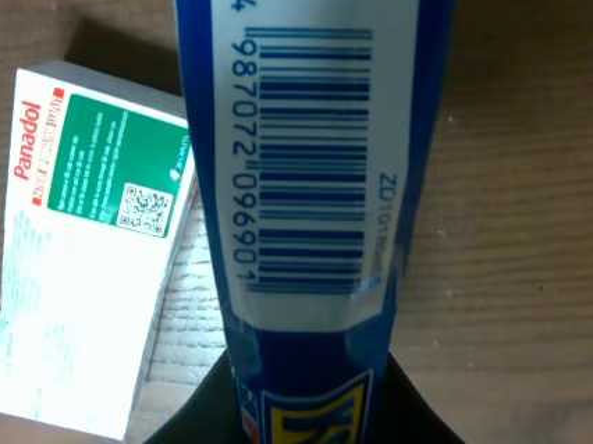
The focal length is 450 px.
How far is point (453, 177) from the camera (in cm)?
15.0
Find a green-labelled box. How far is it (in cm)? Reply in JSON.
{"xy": [121, 159], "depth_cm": 12.3}
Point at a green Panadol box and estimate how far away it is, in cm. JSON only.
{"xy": [100, 185], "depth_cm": 12.5}
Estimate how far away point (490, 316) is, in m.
0.17
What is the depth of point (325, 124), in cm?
5.3
